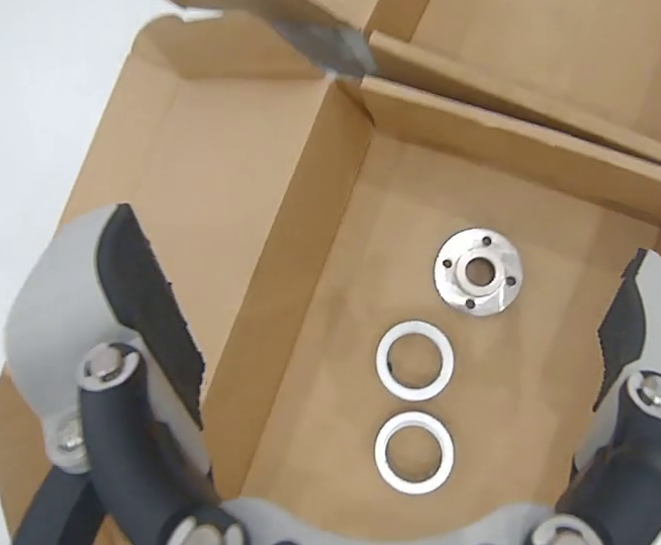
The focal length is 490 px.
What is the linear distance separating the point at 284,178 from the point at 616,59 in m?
0.24

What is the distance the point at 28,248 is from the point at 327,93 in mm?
1200

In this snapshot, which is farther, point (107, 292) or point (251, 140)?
point (251, 140)

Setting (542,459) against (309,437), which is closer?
(542,459)

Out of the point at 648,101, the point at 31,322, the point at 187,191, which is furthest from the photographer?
the point at 187,191

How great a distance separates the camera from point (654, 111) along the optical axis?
0.29 metres

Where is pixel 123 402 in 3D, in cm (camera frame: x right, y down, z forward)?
(-3.2, 2.0, 8.0)

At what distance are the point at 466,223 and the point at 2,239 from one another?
1298 millimetres

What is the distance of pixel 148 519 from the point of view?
71mm

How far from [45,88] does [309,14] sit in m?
1.23

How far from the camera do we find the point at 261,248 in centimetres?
29.8

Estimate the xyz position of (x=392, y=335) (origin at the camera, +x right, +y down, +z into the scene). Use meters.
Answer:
(0.041, 0.041, 0.317)

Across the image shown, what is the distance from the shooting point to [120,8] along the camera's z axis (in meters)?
1.21

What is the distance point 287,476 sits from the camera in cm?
33.8

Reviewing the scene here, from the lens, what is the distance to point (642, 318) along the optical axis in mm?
93

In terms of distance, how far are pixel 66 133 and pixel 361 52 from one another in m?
1.18

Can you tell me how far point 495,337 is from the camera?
309 mm

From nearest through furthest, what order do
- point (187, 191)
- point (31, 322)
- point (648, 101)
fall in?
point (31, 322) < point (648, 101) < point (187, 191)

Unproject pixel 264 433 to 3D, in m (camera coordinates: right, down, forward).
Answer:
(-0.044, 0.109, 0.344)

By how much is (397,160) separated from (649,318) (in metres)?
0.25

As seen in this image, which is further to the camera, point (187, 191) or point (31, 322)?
point (187, 191)

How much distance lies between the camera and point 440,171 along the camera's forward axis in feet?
1.05

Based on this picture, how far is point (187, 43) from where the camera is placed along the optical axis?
343mm
